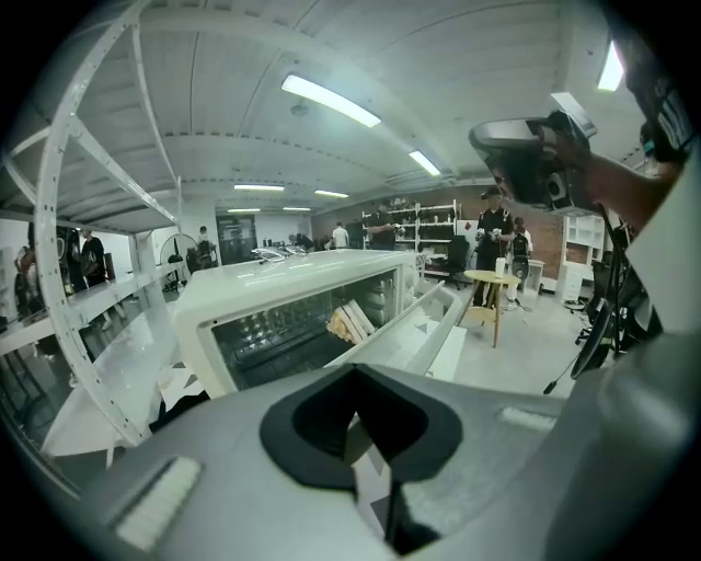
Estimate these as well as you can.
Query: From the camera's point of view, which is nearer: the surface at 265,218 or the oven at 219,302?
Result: the oven at 219,302
